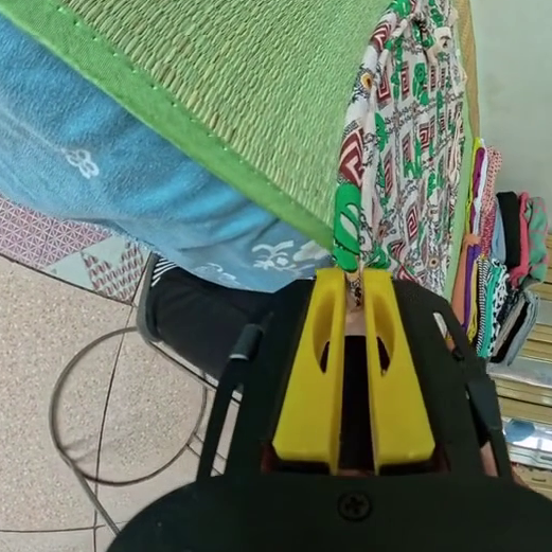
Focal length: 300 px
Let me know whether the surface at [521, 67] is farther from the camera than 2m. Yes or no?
No
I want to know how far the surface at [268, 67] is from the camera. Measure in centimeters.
It's 15.6cm away.
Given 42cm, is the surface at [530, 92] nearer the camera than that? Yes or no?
No
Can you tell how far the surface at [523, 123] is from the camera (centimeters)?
About 107.1cm from the camera.
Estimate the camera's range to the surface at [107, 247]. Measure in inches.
Close to 29.2in.
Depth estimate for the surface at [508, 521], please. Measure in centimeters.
It's roughly 3.2cm from the lens.
